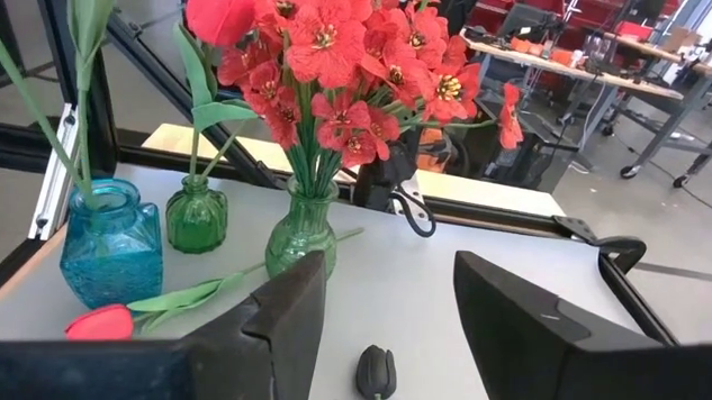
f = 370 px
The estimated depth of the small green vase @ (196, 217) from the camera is 0.394 meters.
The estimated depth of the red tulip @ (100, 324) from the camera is 0.292 meters.
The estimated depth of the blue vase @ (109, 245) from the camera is 0.280 meters.
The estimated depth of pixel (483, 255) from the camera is 0.502 meters.
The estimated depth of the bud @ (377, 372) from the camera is 0.317 meters.
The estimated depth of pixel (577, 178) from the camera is 2.892 meters.
